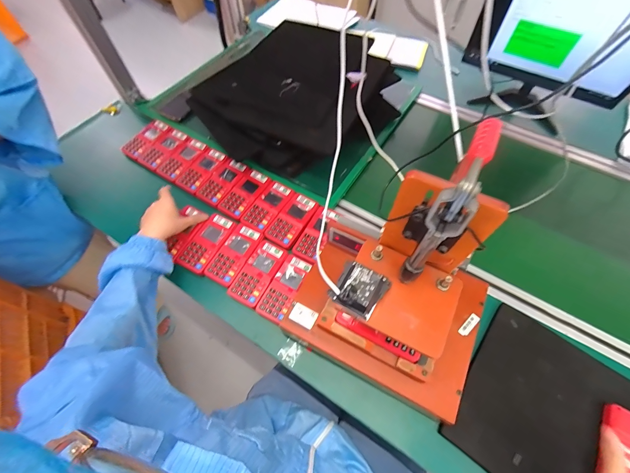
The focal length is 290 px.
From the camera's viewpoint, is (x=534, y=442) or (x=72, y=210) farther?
(x=72, y=210)

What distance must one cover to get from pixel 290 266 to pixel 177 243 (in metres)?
0.223

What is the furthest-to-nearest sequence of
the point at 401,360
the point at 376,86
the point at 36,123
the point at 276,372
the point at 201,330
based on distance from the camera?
the point at 201,330 > the point at 376,86 > the point at 276,372 > the point at 36,123 > the point at 401,360

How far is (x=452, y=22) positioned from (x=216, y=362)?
77.92 inches

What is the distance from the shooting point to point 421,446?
419mm

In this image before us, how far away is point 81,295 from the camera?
894mm

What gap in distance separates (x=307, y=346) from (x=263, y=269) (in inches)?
6.13

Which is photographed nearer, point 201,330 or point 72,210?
point 72,210

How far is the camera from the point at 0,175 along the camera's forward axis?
0.487 meters

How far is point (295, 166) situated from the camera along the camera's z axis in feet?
2.043

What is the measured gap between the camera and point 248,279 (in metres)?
0.524

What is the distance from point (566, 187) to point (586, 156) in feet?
0.386

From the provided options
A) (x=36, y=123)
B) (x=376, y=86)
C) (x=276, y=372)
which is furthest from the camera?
(x=376, y=86)

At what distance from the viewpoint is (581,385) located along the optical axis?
0.447 m

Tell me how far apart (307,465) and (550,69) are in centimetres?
92.5

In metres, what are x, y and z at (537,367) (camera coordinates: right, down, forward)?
(0.356, 0.209, 0.463)

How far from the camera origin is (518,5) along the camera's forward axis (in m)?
0.616

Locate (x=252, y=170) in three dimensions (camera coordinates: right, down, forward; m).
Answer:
(-0.141, -0.148, 0.648)

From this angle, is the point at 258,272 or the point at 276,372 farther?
the point at 276,372

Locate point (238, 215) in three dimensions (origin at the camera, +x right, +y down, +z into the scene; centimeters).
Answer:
(-15.7, -4.3, 59.2)

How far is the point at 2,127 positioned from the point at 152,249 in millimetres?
299

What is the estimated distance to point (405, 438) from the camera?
42.6 cm

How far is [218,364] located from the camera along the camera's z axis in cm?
115.5
